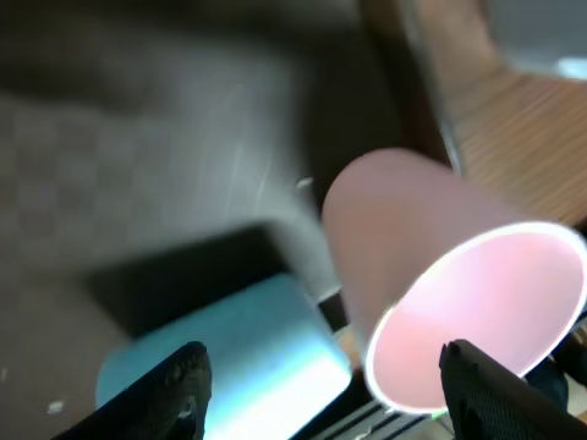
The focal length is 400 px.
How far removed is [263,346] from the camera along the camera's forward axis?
152 millimetres

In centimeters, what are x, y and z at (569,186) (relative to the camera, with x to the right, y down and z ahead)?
(15.2, -1.9, 20.6)

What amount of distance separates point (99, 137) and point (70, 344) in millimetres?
103

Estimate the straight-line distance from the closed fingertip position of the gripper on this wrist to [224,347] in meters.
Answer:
0.069

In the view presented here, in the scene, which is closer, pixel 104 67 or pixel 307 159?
pixel 104 67

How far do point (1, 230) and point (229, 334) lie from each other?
0.306 ft

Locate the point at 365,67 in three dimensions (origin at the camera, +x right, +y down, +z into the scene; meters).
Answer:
(0.028, -0.059, 0.151)

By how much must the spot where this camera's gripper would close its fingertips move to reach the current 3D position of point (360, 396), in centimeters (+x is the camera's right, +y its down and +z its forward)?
(3.5, 7.8, 15.4)

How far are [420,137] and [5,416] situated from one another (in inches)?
9.37

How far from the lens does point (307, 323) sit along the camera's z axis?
15.6cm

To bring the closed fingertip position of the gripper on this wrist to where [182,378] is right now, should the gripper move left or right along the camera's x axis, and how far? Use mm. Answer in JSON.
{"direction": "left", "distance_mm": 29}

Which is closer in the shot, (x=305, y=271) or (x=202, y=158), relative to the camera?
(x=202, y=158)

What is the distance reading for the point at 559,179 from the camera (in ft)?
0.661

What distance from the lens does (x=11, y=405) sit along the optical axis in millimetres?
202

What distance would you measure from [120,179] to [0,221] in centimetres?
4.6

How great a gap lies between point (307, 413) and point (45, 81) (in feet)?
0.489

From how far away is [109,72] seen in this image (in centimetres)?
13.6

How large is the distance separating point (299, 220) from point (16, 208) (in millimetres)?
108

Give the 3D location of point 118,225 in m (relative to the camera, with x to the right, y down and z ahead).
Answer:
(-0.070, 0.002, 0.165)

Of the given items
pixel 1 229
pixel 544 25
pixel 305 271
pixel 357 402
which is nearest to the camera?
pixel 544 25

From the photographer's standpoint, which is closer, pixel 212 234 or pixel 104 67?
pixel 104 67

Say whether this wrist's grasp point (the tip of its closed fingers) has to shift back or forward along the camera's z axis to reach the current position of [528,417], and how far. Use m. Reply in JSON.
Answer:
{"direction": "back", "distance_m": 0.038}

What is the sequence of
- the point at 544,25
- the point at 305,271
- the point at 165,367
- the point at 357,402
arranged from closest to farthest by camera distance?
the point at 165,367 < the point at 544,25 < the point at 305,271 < the point at 357,402

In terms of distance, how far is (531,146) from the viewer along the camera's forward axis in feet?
0.614

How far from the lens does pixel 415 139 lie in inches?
6.62

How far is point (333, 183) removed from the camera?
17.2cm

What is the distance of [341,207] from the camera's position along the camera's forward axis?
154 millimetres
